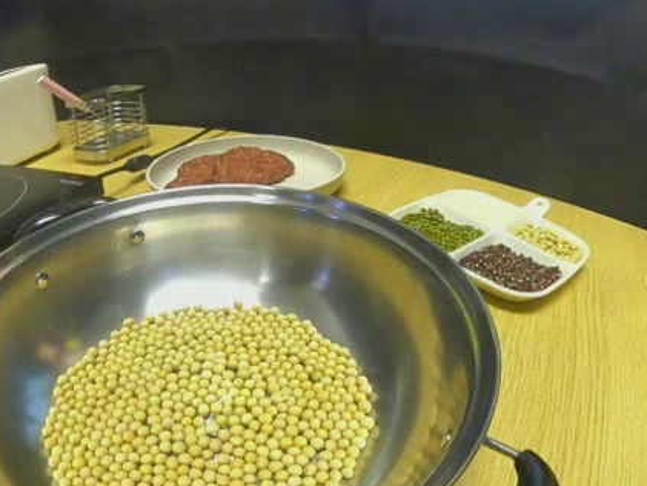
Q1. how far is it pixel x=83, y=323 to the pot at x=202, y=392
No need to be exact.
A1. 9 cm.

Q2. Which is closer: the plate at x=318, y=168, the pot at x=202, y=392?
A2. The pot.

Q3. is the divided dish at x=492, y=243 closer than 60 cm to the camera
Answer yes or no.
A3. Yes.

